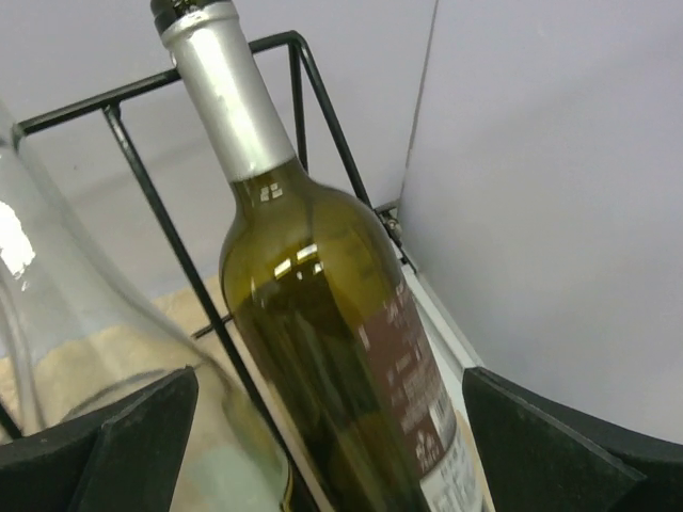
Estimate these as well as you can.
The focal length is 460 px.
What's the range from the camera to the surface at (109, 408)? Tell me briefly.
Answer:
10.2 cm or so.
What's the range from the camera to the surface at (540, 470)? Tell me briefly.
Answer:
9.3 cm or so.
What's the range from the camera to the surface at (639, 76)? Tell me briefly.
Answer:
18.3 cm or so.
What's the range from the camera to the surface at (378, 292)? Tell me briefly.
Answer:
17.6 cm or so.
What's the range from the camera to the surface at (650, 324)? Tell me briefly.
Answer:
21.8 cm or so.
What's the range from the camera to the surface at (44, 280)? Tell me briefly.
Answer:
15.0 cm or so.
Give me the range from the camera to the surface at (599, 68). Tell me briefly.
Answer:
19.9 cm.
